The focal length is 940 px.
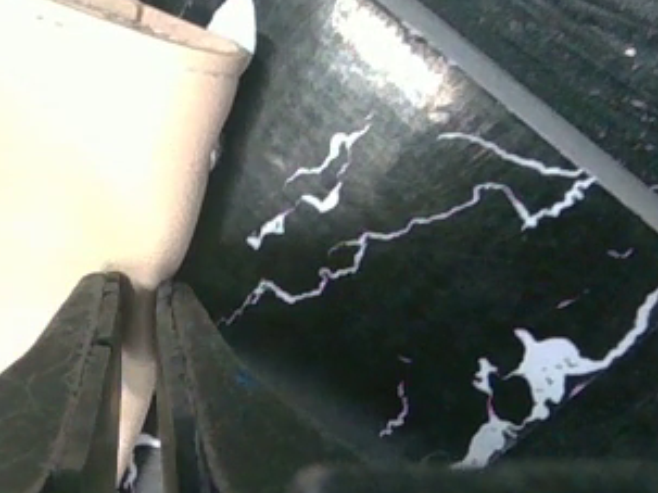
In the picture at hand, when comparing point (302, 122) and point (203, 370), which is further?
point (302, 122)

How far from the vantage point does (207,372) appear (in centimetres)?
10.2

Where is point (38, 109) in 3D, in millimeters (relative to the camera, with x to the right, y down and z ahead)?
(-44, -21, 136)

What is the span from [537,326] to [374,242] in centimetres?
2.4

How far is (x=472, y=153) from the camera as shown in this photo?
0.429 ft

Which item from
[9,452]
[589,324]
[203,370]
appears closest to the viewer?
[9,452]

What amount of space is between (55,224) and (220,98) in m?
0.034

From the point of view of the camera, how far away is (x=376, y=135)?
0.134 m

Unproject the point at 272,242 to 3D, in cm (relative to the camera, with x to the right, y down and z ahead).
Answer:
(-0.9, -0.1, 14.4)

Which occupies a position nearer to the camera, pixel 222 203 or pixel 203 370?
pixel 203 370

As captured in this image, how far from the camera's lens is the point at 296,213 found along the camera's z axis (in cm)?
14.1

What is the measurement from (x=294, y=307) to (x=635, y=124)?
54mm

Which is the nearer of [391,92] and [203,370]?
[203,370]

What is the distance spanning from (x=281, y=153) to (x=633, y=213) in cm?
4.8

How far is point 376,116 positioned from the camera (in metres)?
0.134

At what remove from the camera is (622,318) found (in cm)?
13.0

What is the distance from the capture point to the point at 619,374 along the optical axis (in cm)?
13.2

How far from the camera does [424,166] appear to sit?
0.133m

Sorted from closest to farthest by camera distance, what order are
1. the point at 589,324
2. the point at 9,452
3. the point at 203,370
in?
the point at 9,452
the point at 203,370
the point at 589,324

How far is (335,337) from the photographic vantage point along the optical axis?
14.4cm

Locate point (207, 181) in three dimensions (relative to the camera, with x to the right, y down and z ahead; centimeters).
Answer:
(-1.9, -1.0, 14.5)

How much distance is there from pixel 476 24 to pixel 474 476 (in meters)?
0.115

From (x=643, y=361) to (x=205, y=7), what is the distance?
0.252 ft
